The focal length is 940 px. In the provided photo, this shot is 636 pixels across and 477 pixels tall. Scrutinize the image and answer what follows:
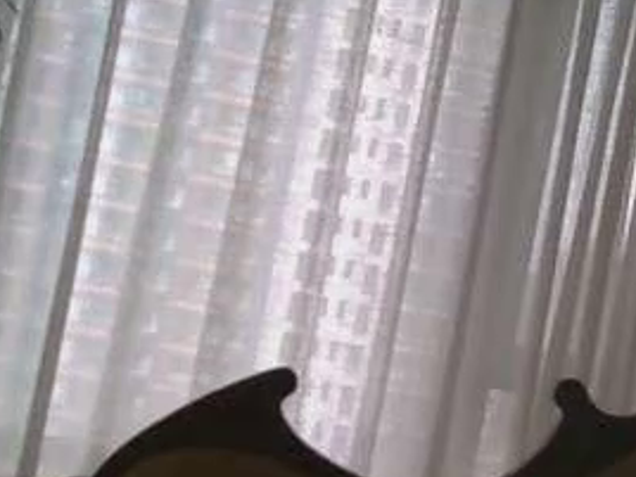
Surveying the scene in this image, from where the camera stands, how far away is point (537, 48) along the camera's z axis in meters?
2.365

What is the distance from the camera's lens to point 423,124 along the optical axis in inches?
91.97

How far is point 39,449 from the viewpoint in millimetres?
2252

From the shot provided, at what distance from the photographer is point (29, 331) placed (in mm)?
2272

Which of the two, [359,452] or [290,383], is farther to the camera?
[359,452]

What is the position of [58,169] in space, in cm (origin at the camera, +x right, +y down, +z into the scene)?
(-58.6, -15.3, 229.8)

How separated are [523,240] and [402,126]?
41.3 cm

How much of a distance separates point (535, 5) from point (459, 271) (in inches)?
27.54

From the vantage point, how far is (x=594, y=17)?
2.380 meters

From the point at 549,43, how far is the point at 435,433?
102.2cm

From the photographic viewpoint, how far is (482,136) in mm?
2343

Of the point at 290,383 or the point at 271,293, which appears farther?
the point at 271,293

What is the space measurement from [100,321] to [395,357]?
0.694 metres

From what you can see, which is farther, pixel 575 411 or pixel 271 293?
pixel 271 293

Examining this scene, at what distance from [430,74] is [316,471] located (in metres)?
1.085

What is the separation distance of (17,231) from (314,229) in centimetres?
67.2

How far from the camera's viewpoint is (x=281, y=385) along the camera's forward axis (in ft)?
5.662

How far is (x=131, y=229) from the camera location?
90.30 inches

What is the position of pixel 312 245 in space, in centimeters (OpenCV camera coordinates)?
(-0.9, 1.8, 230.7)

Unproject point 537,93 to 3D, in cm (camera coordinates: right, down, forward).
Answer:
(55.6, -36.7, 235.7)

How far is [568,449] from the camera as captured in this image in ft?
5.661
